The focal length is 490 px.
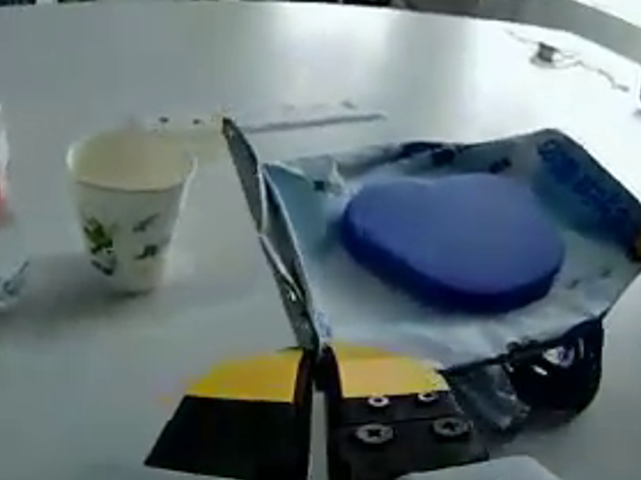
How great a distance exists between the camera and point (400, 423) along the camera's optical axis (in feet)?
0.27

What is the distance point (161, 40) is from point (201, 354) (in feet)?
1.86

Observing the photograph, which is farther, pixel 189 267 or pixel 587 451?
pixel 189 267

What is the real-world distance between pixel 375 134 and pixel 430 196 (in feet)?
1.09

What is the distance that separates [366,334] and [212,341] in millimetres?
143

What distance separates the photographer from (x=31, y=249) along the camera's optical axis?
286mm

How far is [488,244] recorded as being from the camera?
0.19 metres

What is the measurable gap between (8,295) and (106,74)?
375 millimetres

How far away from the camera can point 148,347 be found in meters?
0.25

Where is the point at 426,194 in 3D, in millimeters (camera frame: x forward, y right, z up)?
(208, 46, 19)

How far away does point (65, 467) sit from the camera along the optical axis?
0.611 ft

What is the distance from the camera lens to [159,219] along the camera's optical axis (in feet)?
0.83

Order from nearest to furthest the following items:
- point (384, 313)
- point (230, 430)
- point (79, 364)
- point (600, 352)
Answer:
point (230, 430)
point (384, 313)
point (79, 364)
point (600, 352)

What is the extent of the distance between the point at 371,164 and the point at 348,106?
38.8cm

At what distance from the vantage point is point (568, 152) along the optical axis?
0.24 metres

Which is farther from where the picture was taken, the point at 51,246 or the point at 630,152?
the point at 630,152

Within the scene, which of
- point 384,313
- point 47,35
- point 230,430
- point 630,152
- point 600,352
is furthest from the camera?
point 630,152

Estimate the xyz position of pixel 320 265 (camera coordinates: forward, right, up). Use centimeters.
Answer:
(16.7, 0.0, -0.9)

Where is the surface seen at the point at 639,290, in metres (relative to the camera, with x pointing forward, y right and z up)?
(0.374, 0.287, -0.060)

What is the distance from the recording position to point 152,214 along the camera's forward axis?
247 mm

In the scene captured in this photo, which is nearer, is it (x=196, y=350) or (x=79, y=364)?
(x=79, y=364)

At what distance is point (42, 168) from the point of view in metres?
0.35

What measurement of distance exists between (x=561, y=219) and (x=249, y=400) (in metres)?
0.19
